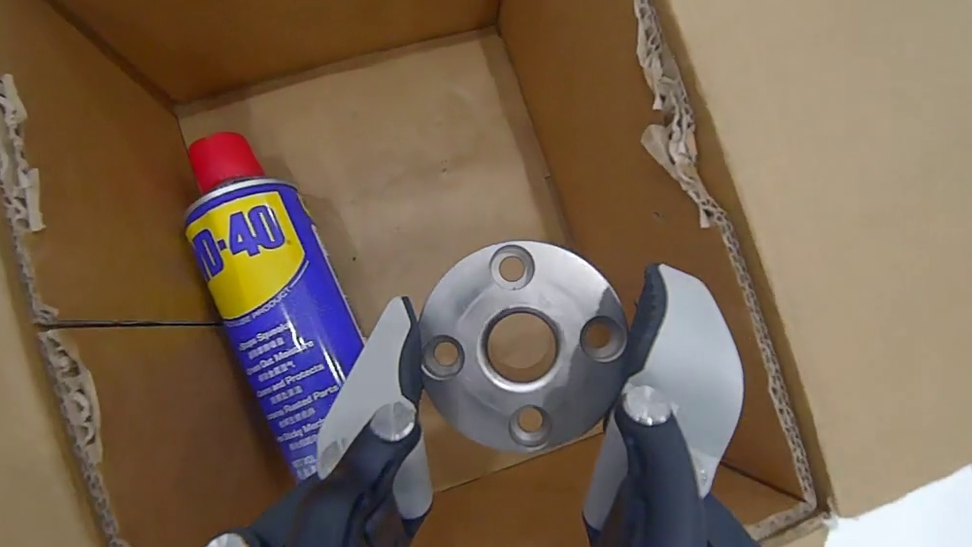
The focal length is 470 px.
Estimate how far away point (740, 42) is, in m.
0.161
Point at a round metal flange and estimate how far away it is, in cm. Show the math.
Position in the image: (523, 277)
Edge pixels: (517, 241), (532, 451)
Size in pixels = √((532 − 517)² + (451 − 241)²) = 211 px
Real size ≈ 5.5 cm
Depth = focal length × real size ÷ size in pixels = 470 × 5.5 ÷ 211 = 12.3 cm
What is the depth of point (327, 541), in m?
0.068
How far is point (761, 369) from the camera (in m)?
0.169
